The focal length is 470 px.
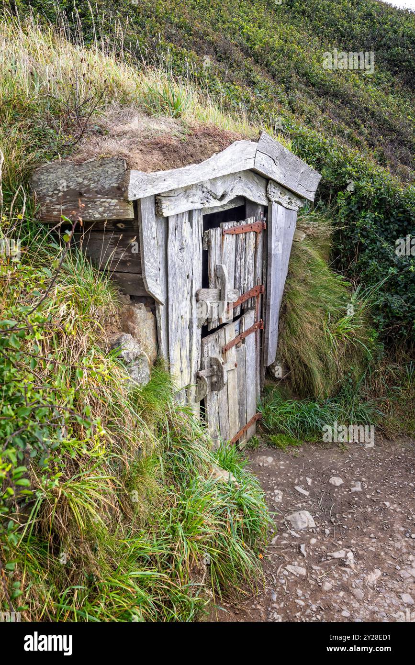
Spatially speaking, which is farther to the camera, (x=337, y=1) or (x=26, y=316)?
(x=337, y=1)

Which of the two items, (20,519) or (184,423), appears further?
(184,423)

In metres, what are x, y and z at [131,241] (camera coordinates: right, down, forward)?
(-0.54, -0.64, 3.32)

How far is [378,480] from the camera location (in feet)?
17.5

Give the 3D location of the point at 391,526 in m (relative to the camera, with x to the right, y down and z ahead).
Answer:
(1.82, 1.92, 4.62)

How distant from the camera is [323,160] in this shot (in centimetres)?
707

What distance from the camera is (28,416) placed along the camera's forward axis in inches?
92.1

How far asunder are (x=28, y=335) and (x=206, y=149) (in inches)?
100.0

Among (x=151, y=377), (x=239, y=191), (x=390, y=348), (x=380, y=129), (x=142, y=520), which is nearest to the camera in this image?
(x=142, y=520)

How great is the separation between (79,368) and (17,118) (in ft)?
8.00

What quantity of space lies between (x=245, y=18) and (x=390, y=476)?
443 inches

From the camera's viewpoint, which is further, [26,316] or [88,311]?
[88,311]

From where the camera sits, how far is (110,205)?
3.14 metres

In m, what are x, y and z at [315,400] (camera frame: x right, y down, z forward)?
(1.40, 0.88, 6.09)

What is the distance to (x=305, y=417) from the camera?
5906 mm

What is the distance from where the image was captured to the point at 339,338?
6.13 metres

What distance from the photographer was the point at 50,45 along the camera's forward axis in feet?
18.1

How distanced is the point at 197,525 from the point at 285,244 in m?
3.65

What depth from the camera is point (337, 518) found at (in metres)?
4.67

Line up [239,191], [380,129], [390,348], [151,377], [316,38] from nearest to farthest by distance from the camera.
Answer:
[151,377]
[239,191]
[390,348]
[380,129]
[316,38]

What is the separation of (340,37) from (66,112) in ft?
39.6

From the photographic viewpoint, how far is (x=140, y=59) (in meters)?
8.45

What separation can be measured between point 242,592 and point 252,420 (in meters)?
2.41
